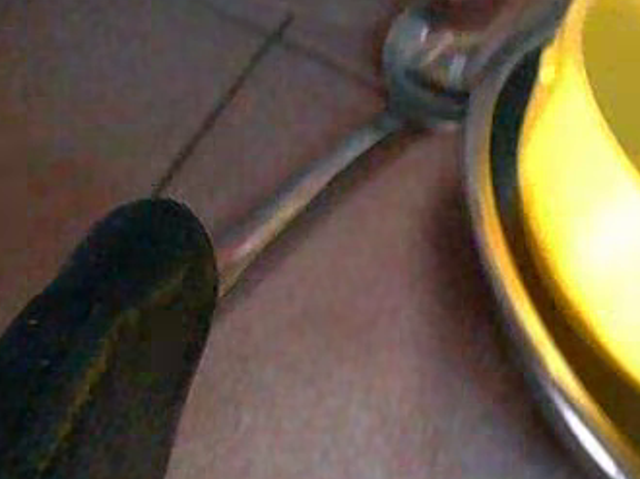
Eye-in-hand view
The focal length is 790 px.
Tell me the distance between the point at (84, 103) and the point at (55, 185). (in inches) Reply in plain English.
The point at (55, 185) lies at a distance from the point at (84, 103) of about 0.9 in.
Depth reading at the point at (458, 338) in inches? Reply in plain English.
From the lens, the point at (458, 338) is about 6.4 in away.
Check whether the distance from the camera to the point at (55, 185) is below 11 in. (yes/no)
yes
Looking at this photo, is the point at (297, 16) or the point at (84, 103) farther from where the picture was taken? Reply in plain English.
Of the point at (297, 16) and the point at (84, 103), the one with the larger depth is the point at (297, 16).
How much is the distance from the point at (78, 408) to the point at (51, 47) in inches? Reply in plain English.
As the crow flies, the point at (78, 408) to the point at (51, 47) is 5.4 in.
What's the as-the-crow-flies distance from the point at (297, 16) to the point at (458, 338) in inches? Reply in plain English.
A string stretched from the point at (297, 16) to the point at (458, 338) would measure 3.9 in.
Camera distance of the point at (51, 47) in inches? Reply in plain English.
The point at (51, 47) appears at a camera distance of 7.2 in.
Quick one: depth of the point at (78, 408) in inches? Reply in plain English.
Seen from the camera, the point at (78, 408) lies at a depth of 2.6 in.
